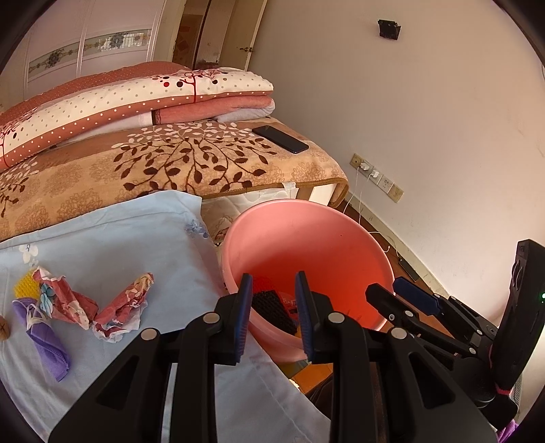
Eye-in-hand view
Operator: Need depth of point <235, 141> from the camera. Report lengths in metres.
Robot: Maybe 0.467 m.
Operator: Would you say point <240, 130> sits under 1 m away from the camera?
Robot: Yep.
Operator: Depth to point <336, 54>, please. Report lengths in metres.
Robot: The depth is 1.107 m.
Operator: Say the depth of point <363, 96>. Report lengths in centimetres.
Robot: The camera is 108.5 cm from point <363, 96>.
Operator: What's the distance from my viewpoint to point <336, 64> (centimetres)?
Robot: Roughly 114.1 cm from the viewpoint.
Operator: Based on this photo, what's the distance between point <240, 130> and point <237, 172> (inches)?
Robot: Looks like 8.1 in.
